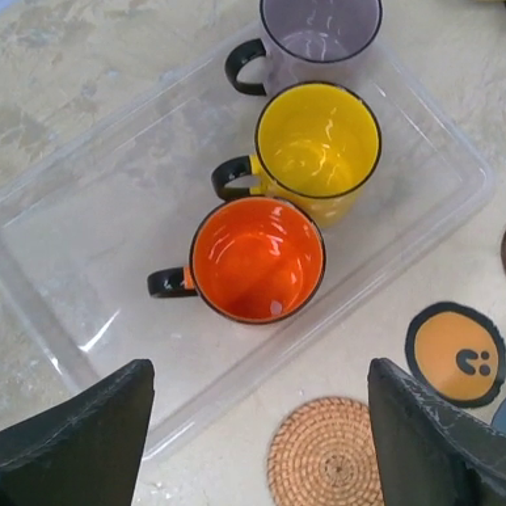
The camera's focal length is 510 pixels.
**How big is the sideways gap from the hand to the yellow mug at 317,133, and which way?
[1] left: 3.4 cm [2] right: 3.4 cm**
2

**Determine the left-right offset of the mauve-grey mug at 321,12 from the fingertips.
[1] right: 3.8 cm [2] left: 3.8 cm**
1

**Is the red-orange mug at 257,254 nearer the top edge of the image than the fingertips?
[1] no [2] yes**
2

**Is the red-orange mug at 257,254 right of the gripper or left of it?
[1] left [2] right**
1

